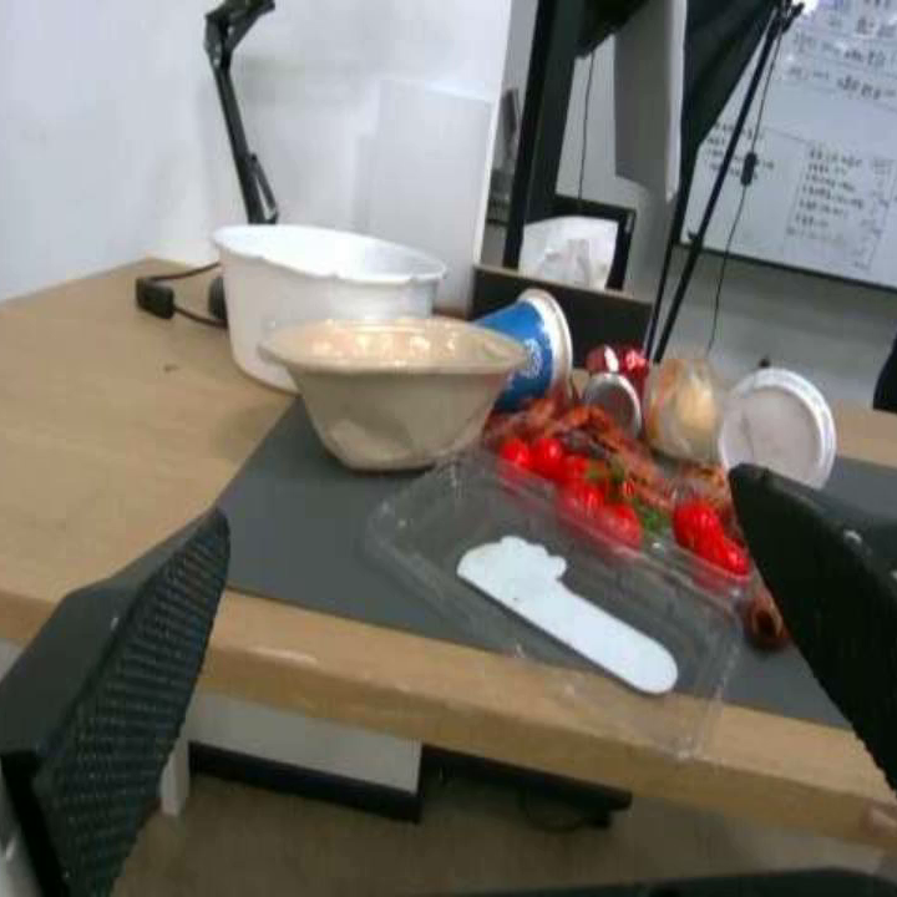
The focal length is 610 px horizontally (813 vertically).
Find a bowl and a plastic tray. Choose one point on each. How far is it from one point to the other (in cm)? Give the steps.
Bowl: pixel (285, 272), depth ≈ 48.3 cm
Plastic tray: pixel (464, 506), depth ≈ 38.9 cm
Offset in the image plane ≈ 19.2 cm
Depth offset = 48.3 − 38.9 = 9.4 cm
Total distance = √(offset in the image plane² + depth offset²) = √(19.2² + 9.4²) = 21.4 cm
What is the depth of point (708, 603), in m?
0.33
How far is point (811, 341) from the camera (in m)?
2.89
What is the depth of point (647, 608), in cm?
33.6
